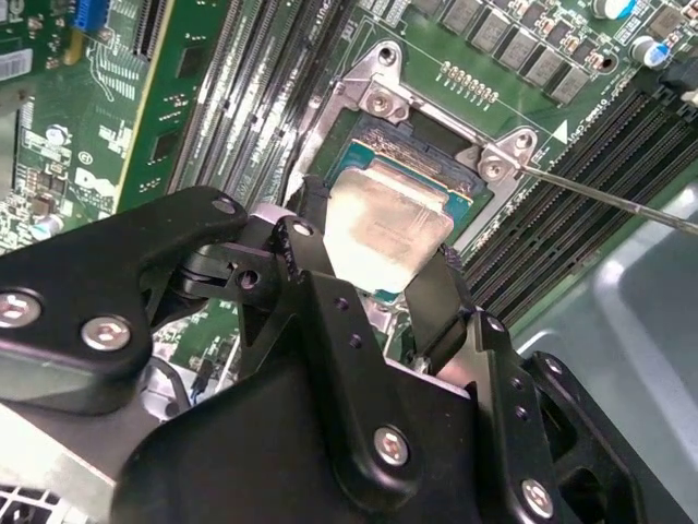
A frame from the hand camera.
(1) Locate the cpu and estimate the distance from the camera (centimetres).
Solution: (393, 224), 14.2cm
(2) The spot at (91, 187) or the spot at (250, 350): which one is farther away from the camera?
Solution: spot at (91, 187)
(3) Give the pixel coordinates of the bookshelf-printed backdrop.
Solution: Bookshelf-printed backdrop not found.
